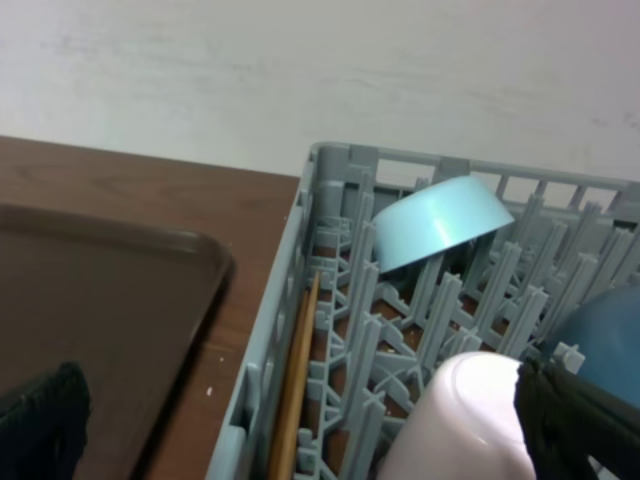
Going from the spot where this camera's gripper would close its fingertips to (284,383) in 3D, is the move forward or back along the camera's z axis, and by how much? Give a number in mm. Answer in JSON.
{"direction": "forward", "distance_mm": 178}

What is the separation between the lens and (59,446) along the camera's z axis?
82 mm

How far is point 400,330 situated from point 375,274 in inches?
3.79

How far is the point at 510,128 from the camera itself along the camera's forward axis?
567 millimetres

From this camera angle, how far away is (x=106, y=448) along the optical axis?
0.243 metres

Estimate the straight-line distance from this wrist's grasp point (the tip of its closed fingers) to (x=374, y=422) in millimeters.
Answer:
111

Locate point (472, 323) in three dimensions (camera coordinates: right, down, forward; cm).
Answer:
(12.4, 6.8, 36.2)

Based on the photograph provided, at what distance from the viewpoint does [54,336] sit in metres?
0.309

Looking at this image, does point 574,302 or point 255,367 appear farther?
point 574,302

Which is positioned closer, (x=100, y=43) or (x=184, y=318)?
(x=184, y=318)

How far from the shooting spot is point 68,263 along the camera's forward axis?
38.7cm

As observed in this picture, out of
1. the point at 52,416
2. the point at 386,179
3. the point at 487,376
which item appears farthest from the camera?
the point at 386,179

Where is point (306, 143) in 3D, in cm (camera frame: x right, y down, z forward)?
(-2.0, -13.5, 60.4)

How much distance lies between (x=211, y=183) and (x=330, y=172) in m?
0.194

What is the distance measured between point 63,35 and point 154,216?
30.6 centimetres

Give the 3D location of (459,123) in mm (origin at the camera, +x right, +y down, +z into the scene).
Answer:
(179, -151, 569)

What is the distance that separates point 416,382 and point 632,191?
0.321m

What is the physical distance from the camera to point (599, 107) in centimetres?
54.4

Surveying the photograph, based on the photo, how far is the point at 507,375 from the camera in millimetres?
187

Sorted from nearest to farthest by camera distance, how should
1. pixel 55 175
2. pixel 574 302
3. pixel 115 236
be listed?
1. pixel 574 302
2. pixel 115 236
3. pixel 55 175

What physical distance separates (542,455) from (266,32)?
0.552m

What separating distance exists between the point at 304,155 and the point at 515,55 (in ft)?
0.938

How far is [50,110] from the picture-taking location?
61.2cm

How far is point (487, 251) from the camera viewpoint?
1.252 feet

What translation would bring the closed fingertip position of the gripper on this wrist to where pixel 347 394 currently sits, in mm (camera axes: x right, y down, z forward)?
(23, 59, 170)

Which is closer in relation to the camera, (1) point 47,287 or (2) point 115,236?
(1) point 47,287

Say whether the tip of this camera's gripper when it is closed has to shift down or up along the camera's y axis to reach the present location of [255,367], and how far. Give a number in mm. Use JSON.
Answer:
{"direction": "down", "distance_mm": 21}
